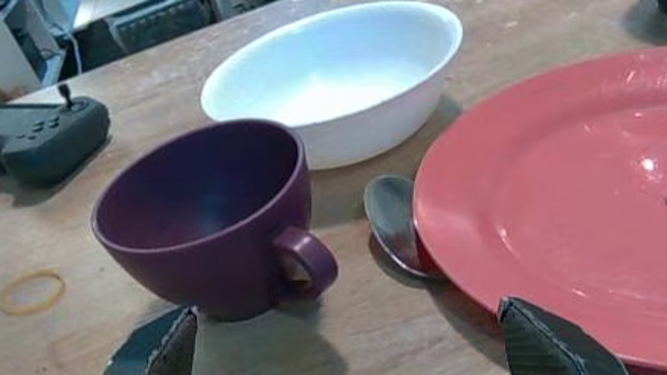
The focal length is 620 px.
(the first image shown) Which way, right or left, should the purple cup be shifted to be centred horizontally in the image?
right

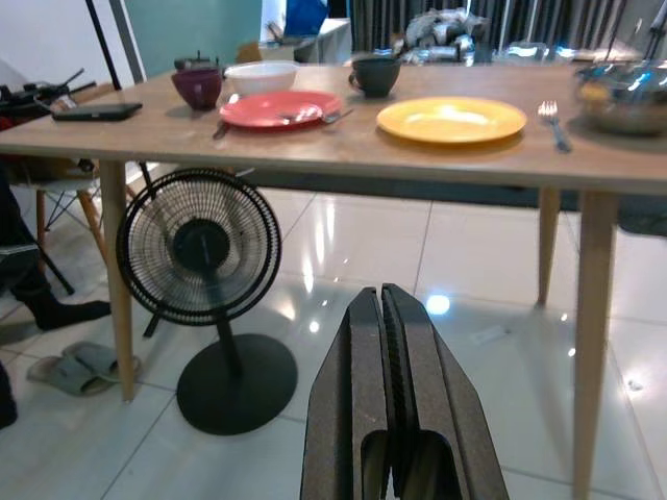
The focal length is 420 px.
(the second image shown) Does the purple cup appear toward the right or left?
left

